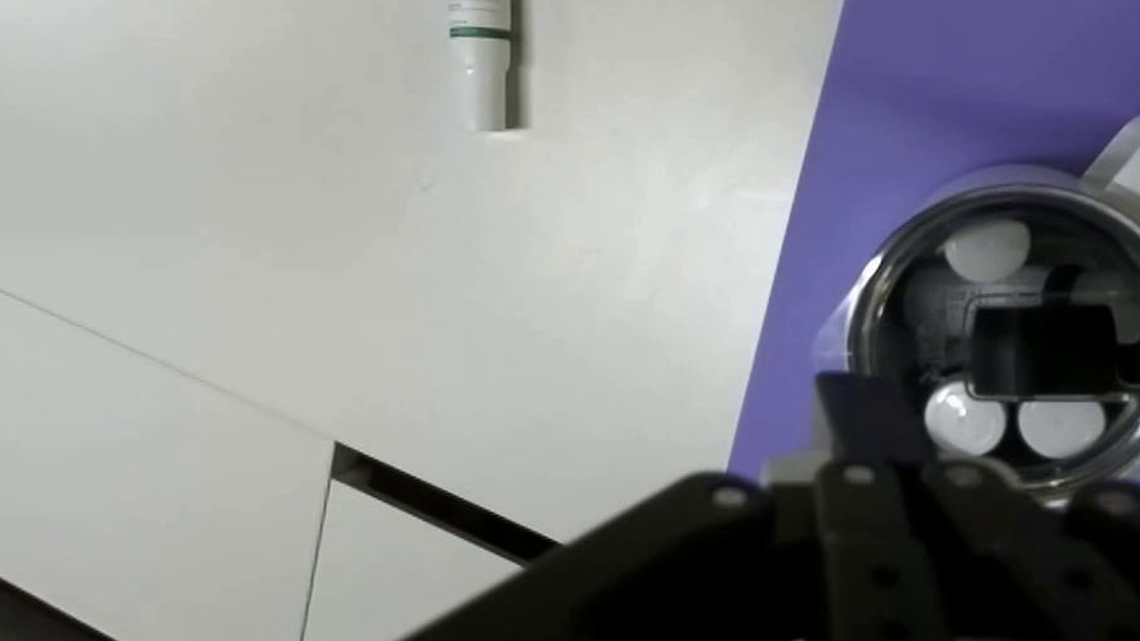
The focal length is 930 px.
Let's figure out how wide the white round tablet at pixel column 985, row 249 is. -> Around 0.021 metres.
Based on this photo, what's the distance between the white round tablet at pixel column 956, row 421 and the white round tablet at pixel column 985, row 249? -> Around 0.046 metres.
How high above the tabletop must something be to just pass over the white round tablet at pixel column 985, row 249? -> Around 0.093 metres.
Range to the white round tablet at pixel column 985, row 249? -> Around 0.239 metres.
